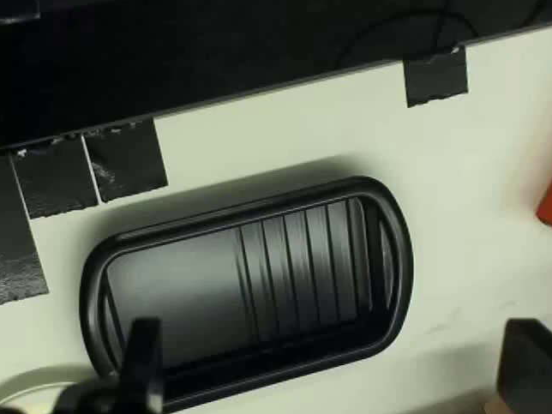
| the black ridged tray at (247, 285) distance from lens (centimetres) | 49 |
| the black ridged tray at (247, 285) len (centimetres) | 26 |
